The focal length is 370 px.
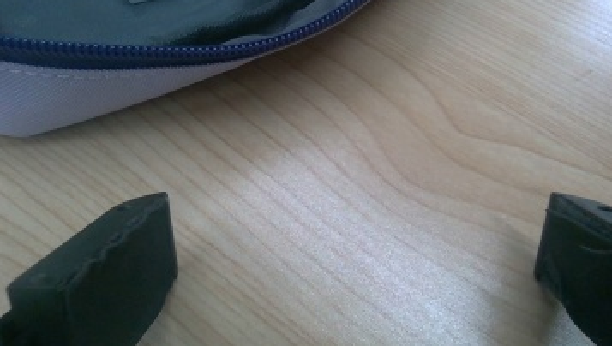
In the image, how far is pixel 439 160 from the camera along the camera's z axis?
0.11m

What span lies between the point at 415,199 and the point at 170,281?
6.8 centimetres

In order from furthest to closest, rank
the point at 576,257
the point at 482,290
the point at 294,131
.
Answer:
the point at 294,131
the point at 482,290
the point at 576,257

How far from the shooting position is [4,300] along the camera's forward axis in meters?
0.10

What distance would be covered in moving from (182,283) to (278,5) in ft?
0.30

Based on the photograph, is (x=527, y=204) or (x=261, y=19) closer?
(x=527, y=204)

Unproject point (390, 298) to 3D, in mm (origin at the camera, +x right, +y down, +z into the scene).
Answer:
(21, 32, 92)

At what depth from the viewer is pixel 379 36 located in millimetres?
135

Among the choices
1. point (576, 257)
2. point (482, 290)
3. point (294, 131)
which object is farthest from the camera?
point (294, 131)

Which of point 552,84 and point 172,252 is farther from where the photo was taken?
point 552,84

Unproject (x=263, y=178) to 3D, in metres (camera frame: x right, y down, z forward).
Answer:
(-0.012, 0.002, 0.109)

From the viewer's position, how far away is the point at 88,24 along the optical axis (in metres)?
0.13

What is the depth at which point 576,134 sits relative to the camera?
11.2 cm

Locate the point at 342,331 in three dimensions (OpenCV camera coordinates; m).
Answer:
(0.009, 0.038, 0.089)

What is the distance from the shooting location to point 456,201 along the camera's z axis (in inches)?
4.08

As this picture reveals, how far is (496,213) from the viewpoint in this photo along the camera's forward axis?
0.332 ft

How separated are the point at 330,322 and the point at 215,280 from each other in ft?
0.10

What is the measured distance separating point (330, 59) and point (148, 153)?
67 mm

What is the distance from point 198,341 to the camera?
8.9 cm

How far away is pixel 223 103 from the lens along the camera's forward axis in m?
0.12
